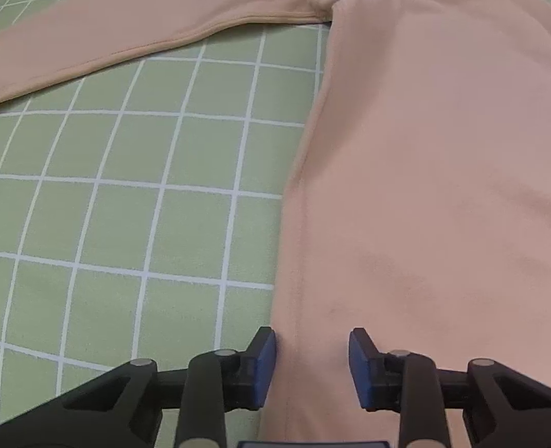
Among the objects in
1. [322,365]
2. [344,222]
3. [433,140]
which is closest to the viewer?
[322,365]

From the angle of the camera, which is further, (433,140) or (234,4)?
(234,4)

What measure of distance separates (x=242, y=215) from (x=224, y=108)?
2.71 inches

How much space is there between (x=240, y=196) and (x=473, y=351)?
0.14 metres

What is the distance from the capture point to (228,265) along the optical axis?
18.0cm

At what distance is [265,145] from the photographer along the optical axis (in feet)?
0.68

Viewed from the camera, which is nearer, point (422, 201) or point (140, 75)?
point (422, 201)

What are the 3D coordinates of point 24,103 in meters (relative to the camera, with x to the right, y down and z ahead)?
(-0.170, -0.083, 0.211)

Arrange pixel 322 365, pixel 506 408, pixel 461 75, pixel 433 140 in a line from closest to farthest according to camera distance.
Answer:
pixel 506 408
pixel 322 365
pixel 433 140
pixel 461 75

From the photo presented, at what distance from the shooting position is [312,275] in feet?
0.58

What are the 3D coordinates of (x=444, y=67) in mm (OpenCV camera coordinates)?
(120, -116, 245)

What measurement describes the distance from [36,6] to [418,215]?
1.163ft

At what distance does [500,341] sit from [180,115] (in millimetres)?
214

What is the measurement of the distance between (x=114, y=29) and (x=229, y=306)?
0.709 ft

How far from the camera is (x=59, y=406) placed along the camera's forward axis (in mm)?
68

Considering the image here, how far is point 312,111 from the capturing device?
207mm

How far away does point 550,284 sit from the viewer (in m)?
0.18

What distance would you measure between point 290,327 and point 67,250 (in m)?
0.12

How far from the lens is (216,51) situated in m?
0.23

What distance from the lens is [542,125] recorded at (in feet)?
0.77

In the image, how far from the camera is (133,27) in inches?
9.50

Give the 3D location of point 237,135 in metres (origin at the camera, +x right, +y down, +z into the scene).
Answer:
(-0.021, -0.048, 0.208)

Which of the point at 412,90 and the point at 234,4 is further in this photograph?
the point at 234,4
